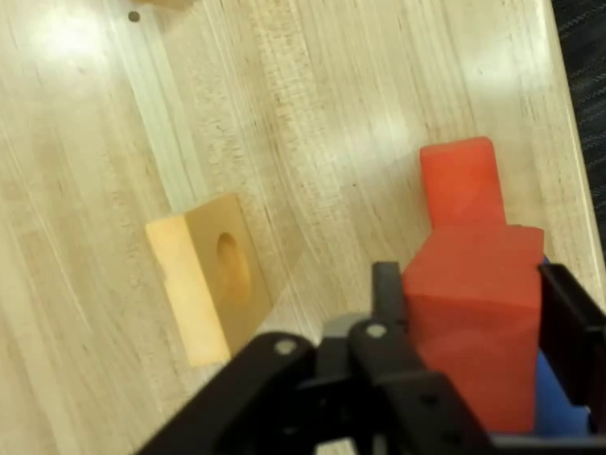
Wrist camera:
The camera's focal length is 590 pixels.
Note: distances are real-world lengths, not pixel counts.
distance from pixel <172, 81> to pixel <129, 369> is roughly 7.3 inches
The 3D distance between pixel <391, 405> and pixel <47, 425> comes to 15.3 inches.
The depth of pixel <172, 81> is 13.8 inches.
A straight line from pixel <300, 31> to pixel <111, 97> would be 4.7 inches long.
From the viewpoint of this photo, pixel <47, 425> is 16.4 inches away.
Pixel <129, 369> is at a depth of 15.5 inches.
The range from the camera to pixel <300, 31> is 12.9 inches.
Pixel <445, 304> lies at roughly 5.8 inches from the camera.
